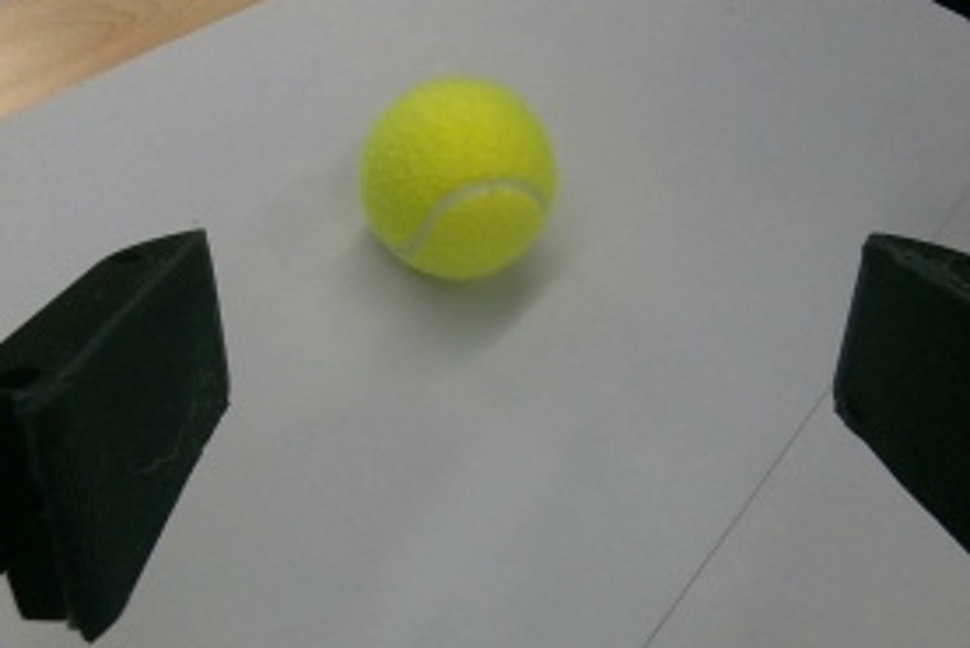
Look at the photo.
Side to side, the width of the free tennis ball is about 0.06m.
